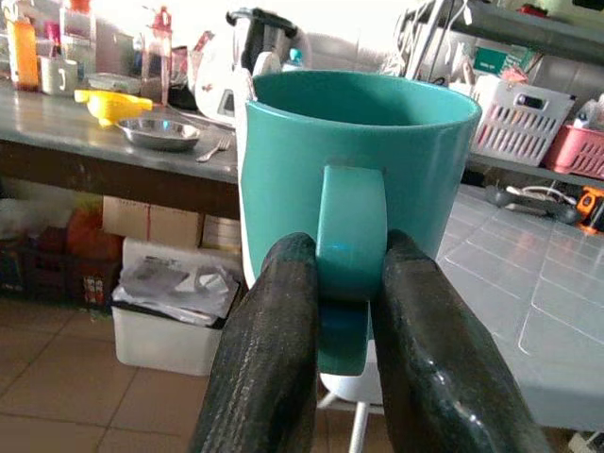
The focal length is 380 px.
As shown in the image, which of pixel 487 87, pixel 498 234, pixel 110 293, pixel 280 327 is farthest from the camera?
pixel 110 293

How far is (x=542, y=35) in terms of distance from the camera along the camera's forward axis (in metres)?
0.989

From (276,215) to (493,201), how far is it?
84.6 cm

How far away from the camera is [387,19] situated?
1.208 m

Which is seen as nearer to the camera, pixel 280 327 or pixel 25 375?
pixel 280 327

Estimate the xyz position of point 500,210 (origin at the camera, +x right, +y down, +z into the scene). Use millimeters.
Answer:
(437, -20, 820)

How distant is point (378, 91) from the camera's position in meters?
0.172

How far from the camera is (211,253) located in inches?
48.77

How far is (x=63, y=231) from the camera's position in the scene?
1275 millimetres

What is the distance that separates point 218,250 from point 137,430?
0.546 meters

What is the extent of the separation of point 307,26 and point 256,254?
1.240 metres

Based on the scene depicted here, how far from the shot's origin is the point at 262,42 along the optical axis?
984 millimetres

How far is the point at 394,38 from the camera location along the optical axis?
112.8cm

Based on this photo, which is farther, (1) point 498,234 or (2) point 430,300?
(1) point 498,234

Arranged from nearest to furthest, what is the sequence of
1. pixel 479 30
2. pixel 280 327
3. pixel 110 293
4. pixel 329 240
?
pixel 280 327
pixel 329 240
pixel 479 30
pixel 110 293

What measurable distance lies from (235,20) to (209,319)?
806mm

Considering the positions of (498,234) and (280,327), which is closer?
(280,327)

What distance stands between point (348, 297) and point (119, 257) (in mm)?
1358

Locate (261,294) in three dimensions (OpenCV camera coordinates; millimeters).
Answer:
(-7, 13, 68)

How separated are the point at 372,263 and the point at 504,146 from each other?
41.25 inches

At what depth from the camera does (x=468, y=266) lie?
1.595ft

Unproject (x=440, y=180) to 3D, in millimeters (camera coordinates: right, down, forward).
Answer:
(41, -12, 111)

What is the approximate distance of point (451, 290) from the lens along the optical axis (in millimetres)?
68
